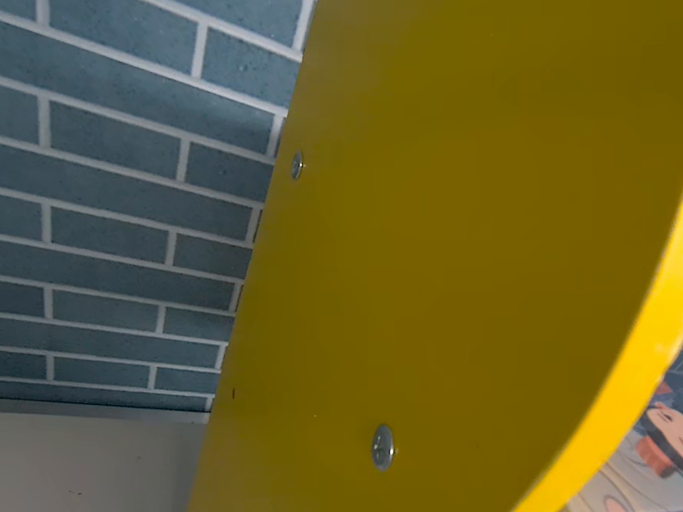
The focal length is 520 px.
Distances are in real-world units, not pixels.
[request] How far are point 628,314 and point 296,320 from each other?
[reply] Approx. 14.8 cm.
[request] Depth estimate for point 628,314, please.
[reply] Approx. 6.6 cm.
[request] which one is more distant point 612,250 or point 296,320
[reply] Point 296,320.
